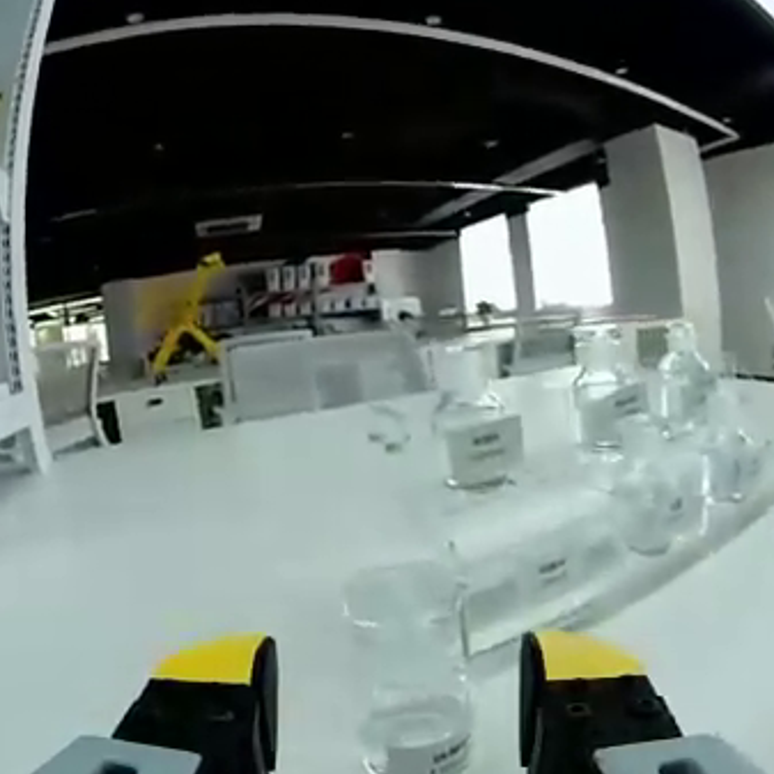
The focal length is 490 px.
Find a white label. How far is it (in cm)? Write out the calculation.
Position in the image: (485, 449)
Endpoints: (481, 421), (488, 483)
Span in the image = sqrt((488 - 481)^2 + (483 - 421)^2) = 62 px
Real span ≈ 3.6 cm
Depth = focal length * real span / span in the image = 490 * 3.6 / 62 = 28.5 cm
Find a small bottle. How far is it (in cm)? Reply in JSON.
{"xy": [607, 391], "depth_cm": 31.1}
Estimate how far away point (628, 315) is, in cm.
423.7
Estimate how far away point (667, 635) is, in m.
0.210
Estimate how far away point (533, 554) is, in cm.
23.0
